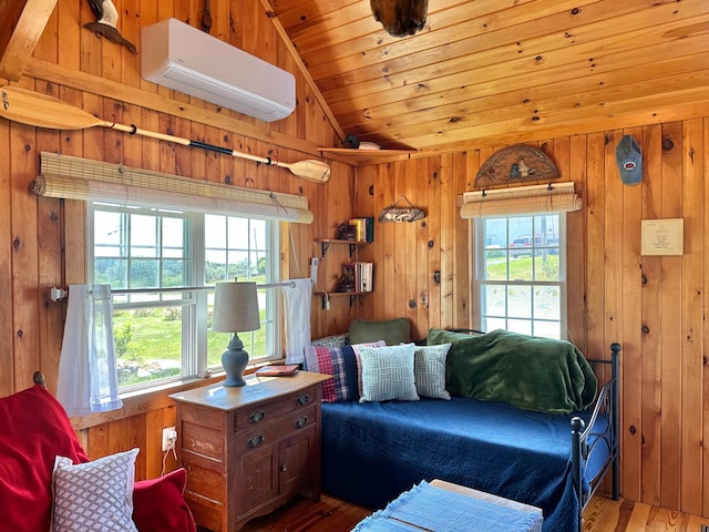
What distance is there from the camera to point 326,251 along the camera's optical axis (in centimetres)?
379

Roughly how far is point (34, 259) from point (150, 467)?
1.22m

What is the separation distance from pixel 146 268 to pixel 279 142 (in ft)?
4.06

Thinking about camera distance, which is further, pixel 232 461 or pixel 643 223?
pixel 643 223

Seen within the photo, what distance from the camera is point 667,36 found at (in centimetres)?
244

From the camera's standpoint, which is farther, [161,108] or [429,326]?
[429,326]

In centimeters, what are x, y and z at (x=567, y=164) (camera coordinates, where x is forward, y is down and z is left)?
(318, -65, -137)

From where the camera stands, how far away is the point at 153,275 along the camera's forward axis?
107 inches

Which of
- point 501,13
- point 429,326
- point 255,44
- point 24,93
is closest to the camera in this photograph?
point 24,93

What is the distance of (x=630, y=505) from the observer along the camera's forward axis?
287cm

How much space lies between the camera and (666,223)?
2.82m

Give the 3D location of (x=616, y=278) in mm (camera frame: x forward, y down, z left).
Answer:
(3004, 78, -1598)

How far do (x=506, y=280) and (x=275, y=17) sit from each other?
239cm

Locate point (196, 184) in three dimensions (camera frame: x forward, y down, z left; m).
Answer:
(2.78, -0.46, 0.89)

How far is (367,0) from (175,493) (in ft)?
8.91

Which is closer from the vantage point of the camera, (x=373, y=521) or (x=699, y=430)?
(x=373, y=521)

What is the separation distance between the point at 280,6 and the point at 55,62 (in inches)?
58.5

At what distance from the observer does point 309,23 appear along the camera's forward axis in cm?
316

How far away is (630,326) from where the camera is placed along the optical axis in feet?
9.74

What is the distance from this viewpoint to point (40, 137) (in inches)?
86.6

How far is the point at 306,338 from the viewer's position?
3.46 metres

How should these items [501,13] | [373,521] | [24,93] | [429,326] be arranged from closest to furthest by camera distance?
[373,521]
[24,93]
[501,13]
[429,326]

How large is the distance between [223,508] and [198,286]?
1.21 m
